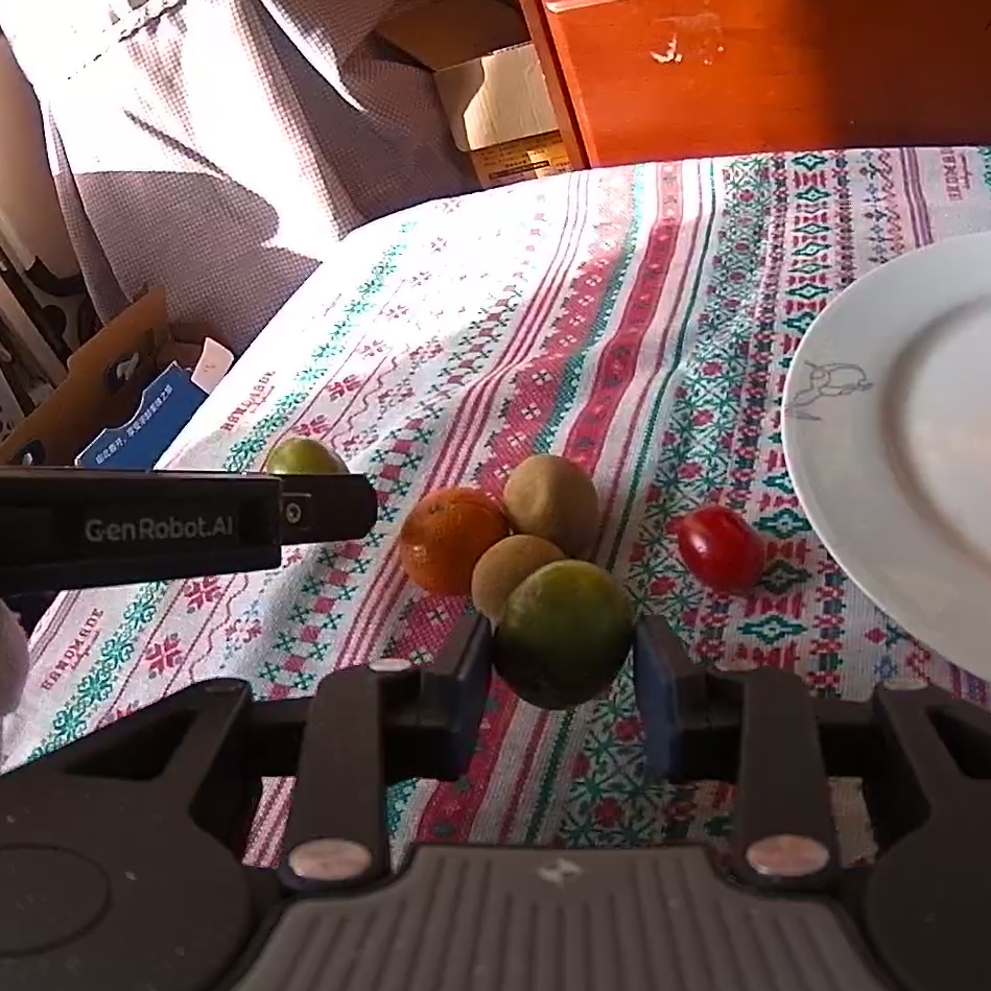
Planning a pinch grasp on the red cherry tomato located at (717, 547): how wide is it? Round it.
-> 3cm
Measure the straight-line distance from the green fruit located at (562, 633) to the line drawing located at (828, 383).
A: 28cm
B: 41cm
C: 20cm
D: 13cm
-> D
distance camera the red cherry tomato located at (717, 547)
A: 20cm
B: 12cm
-> A
